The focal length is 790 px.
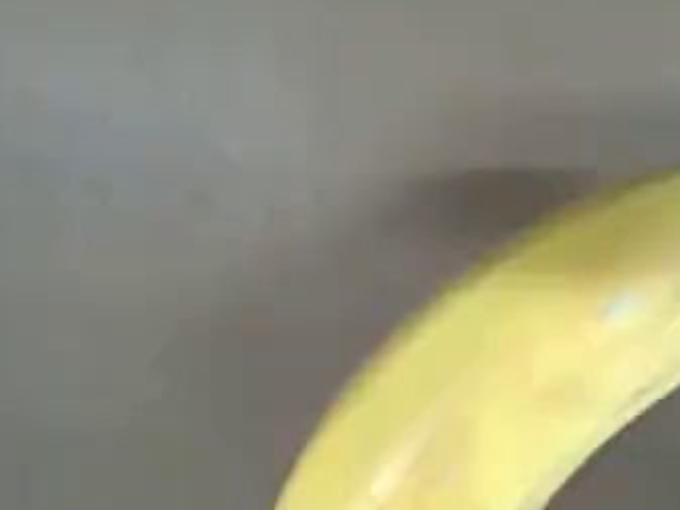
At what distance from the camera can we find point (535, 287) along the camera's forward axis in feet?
0.381

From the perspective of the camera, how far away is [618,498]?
19.3 cm

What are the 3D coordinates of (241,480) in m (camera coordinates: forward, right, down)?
(0.208, -0.027, 0.061)

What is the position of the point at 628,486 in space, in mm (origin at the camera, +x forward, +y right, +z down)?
(192, 75, 60)

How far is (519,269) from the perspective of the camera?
0.118 metres

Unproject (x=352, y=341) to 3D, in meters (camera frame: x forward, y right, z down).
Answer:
(0.200, 0.003, 0.022)

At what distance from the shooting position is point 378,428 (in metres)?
0.116

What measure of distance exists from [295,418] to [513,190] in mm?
81

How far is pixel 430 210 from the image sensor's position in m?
0.192

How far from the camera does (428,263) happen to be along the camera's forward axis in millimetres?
194

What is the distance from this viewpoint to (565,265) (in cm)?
11.6

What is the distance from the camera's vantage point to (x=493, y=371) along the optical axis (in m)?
0.114

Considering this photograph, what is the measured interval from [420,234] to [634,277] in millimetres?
84

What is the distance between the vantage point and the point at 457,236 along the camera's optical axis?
0.193 meters

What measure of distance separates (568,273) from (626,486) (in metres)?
0.104

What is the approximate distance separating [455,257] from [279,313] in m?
0.047

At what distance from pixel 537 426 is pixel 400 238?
0.087 metres
